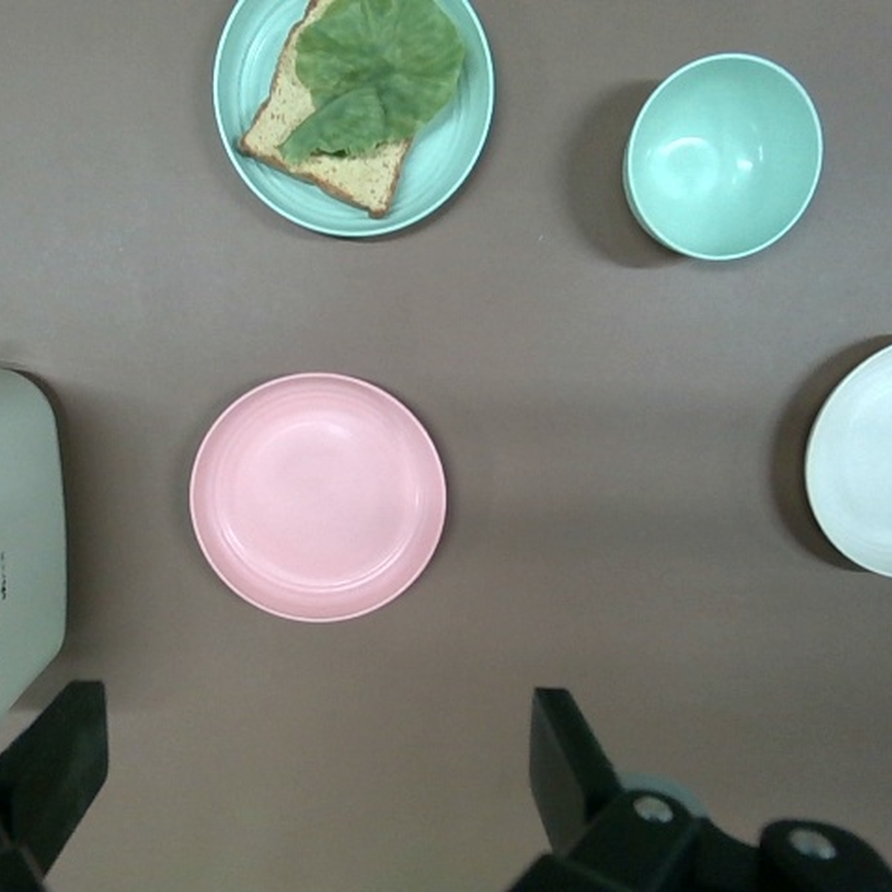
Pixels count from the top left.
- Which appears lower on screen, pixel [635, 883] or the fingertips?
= pixel [635, 883]
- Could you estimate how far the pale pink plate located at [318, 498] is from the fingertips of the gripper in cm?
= 41.4
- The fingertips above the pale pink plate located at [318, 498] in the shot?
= no
